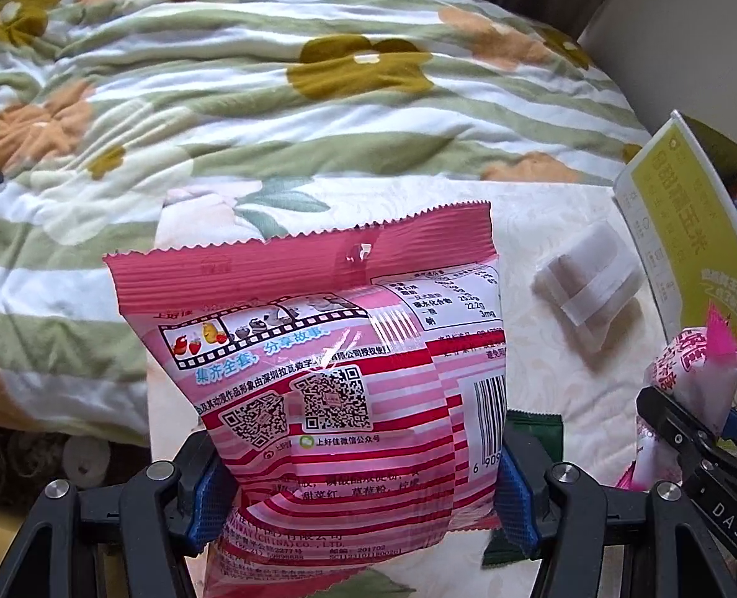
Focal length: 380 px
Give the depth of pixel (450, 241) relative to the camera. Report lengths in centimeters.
10
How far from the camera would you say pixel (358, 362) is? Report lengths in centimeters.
8
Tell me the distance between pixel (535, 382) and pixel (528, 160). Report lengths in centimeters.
53
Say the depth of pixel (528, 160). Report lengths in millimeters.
628
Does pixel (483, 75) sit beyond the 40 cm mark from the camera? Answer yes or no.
Yes
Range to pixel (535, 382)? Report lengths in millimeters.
243
